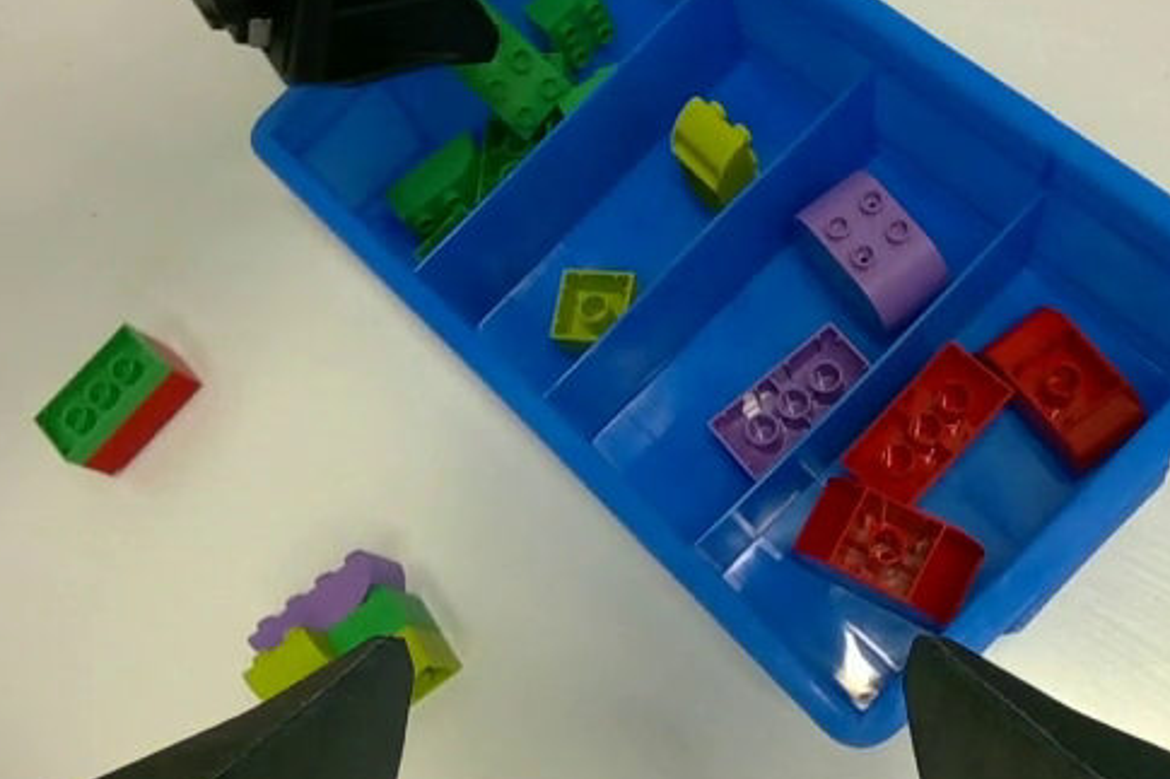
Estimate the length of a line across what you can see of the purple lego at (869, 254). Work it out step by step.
Physical size: about 3.2 cm
Opposite edges: (844, 274), (912, 221)
Apparent size = sqrt((912 - 844)^2 + (274 - 221)^2) = 86 px
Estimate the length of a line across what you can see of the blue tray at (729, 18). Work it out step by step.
Physical size: about 19.4 cm
Opposite edges: (558, 454), (960, 57)
Apparent size = sqrt((960 - 558)^2 + (454 - 57)^2) = 565 px
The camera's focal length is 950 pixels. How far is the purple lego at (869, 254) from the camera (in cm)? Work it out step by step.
Depth = focal length * physical size / apparent size = 950 * 3.2 / 86 = 35.3 cm
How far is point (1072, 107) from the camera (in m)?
0.400
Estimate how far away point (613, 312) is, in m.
0.403
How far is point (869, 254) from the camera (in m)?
0.359
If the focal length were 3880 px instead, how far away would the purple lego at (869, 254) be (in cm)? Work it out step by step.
Depth = focal length * physical size / apparent size = 3880 * 3.2 / 86 = 144.4 cm
